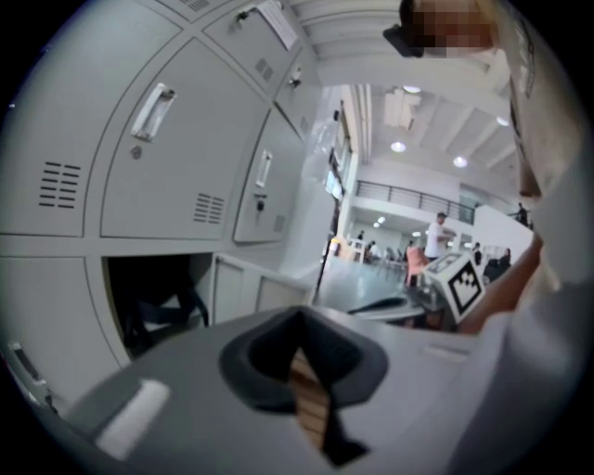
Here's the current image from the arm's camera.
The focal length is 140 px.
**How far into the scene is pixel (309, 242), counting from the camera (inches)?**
29.7 inches

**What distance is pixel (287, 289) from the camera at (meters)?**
0.288 meters

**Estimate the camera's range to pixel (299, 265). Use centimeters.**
71.2 centimeters

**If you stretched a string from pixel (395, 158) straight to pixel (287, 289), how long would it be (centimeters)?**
743.6 centimeters

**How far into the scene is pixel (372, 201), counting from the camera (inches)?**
217.7 inches

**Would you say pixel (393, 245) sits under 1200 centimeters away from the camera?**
yes

